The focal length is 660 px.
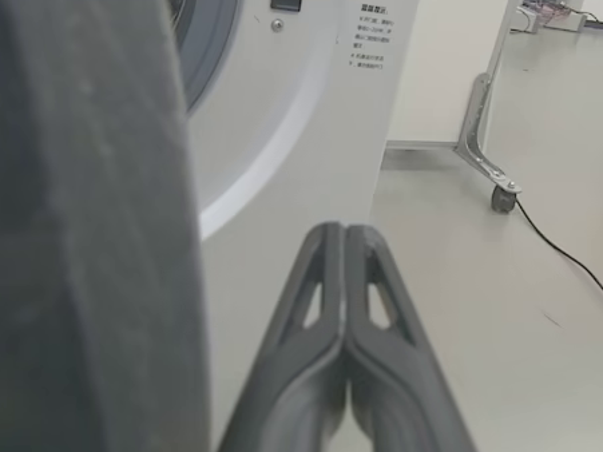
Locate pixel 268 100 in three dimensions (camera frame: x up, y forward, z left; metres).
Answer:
(0.093, 0.484, 0.024)

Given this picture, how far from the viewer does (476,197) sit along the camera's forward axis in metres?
1.342

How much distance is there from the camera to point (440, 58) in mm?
1246

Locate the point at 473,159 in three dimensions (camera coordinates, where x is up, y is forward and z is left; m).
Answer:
(0.138, 1.357, -0.363)

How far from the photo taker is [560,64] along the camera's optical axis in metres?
2.572

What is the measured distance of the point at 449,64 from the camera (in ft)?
4.142

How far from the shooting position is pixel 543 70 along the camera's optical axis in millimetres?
2437

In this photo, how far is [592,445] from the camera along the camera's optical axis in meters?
0.789

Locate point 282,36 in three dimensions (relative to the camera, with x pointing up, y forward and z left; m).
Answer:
(0.135, 0.461, 0.013)

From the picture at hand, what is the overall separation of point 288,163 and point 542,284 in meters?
0.737

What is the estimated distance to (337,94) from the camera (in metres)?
0.480

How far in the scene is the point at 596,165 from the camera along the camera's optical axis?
1616mm

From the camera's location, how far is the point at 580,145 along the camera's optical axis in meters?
1.742
